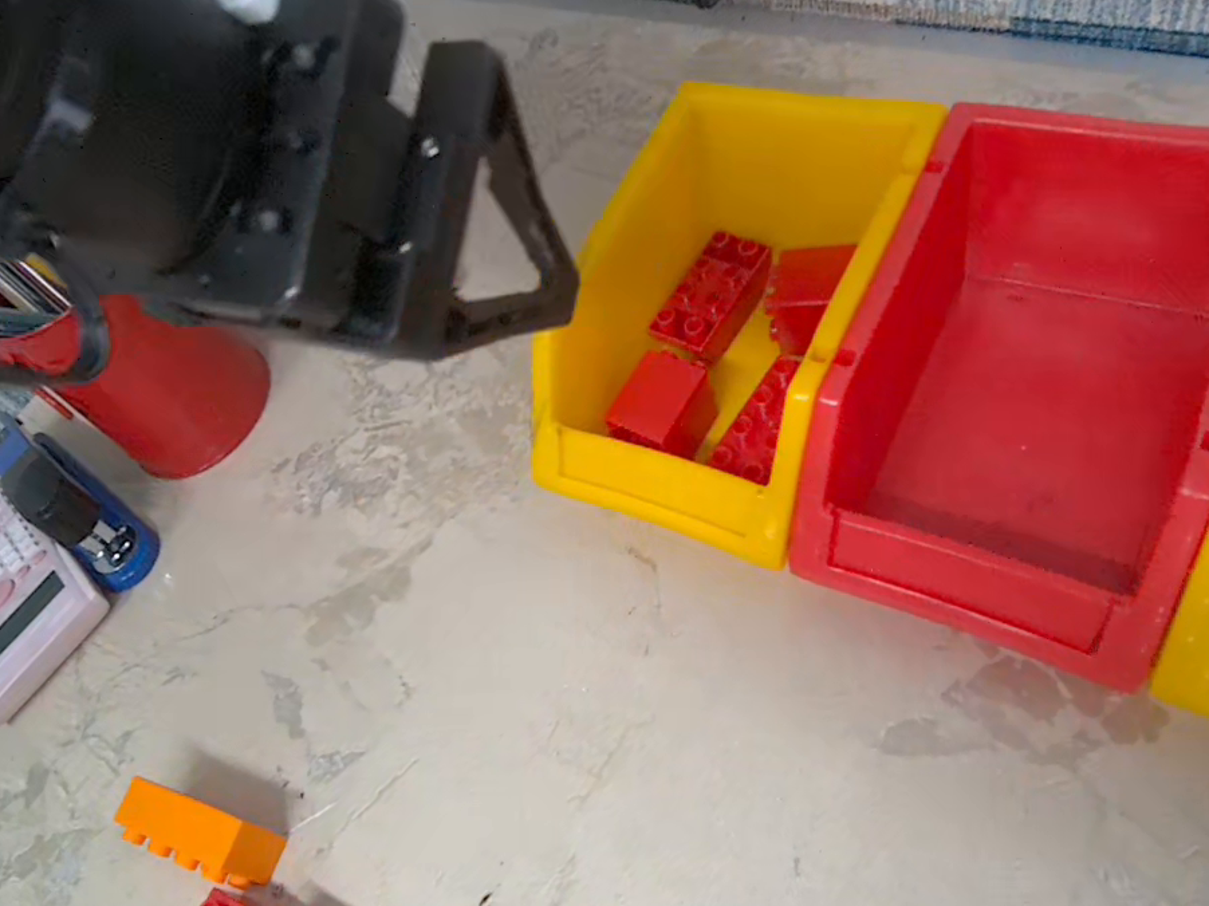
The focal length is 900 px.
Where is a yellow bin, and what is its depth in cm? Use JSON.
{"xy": [786, 169], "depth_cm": 41.4}
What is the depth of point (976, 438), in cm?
37.4
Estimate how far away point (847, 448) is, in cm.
33.2
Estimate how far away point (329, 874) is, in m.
0.38
